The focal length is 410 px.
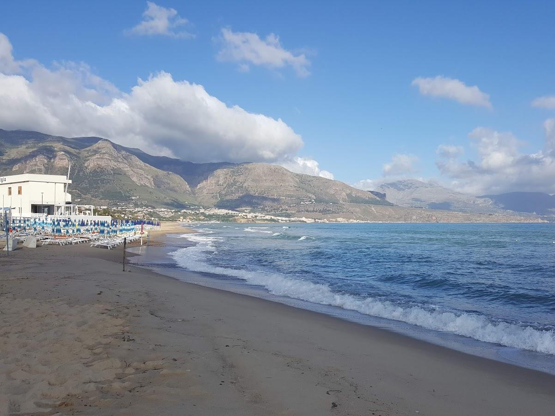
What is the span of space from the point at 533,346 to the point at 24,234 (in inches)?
1341

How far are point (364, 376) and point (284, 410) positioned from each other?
1765 millimetres

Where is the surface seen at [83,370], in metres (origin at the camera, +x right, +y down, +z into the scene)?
(-2.46, 2.06, 5.42)

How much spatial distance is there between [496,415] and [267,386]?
2752 millimetres

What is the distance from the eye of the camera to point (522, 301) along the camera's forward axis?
43.4 ft

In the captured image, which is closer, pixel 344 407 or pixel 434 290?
pixel 344 407

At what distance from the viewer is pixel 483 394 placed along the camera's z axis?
5393 millimetres

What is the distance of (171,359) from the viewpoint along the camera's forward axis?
6.00 metres

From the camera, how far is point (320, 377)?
5.64 m

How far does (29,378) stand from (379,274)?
16.8m

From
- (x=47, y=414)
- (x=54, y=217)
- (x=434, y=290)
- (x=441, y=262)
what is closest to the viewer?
(x=47, y=414)

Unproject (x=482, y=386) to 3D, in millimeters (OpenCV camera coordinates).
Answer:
(2912, 2538, 5693)

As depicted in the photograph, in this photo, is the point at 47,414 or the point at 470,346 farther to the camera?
the point at 470,346

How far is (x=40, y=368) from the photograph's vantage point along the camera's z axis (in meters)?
5.44

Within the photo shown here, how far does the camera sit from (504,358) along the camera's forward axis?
7.37 m

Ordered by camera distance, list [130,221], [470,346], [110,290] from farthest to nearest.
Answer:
[130,221], [110,290], [470,346]

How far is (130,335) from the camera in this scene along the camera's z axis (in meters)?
7.24

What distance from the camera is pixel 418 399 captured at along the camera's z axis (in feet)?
16.6

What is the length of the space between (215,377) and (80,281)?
10.1m

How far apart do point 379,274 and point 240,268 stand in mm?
7240

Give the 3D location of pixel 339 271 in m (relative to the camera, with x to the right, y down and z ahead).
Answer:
(3.23, 3.31, 21.27)

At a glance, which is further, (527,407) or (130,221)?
(130,221)

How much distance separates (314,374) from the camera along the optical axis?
5.76 m
